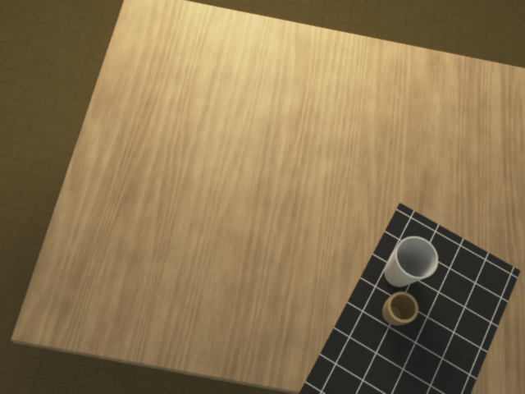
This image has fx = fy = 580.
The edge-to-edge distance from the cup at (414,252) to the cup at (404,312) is 0.019 m.
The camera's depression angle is 67 degrees.
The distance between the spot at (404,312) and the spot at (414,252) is 0.108 m.
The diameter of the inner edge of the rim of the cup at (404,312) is 0.043 m.
